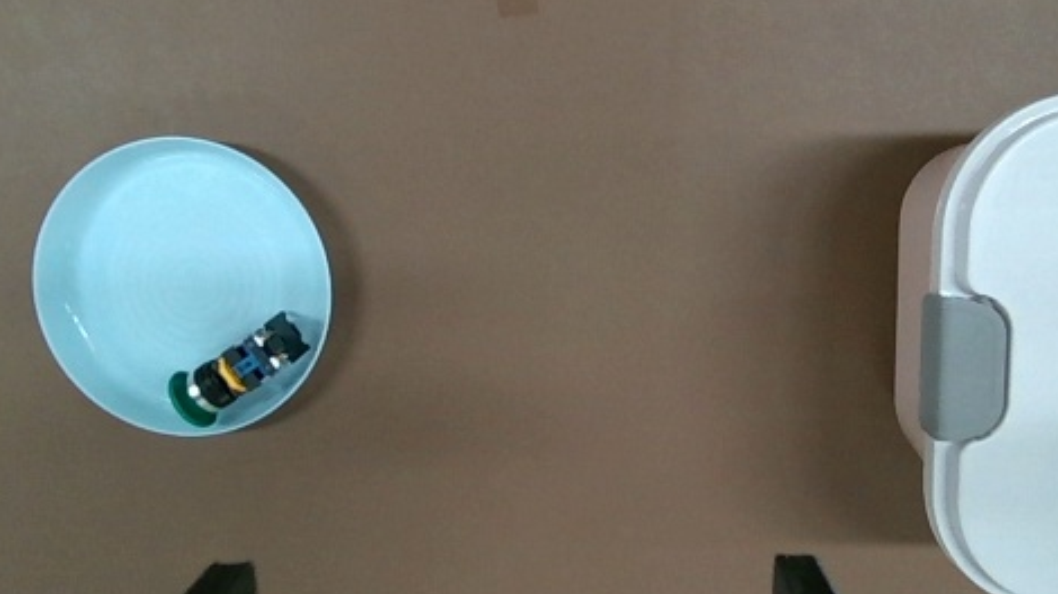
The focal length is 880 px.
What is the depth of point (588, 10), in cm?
51.9
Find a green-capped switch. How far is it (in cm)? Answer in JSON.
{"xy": [237, 367], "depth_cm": 51.2}
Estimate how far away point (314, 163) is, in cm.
53.6
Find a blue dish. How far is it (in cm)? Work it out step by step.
Position in the image: (140, 255)
Edges: (32, 288), (332, 288)
Size in the image = 332 - 32 = 300 px
Physical size ≈ 18.5 cm
Depth = focal length × physical size / size in the image = 880 × 18.5 / 300 = 54.3 cm
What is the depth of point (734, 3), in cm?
51.6
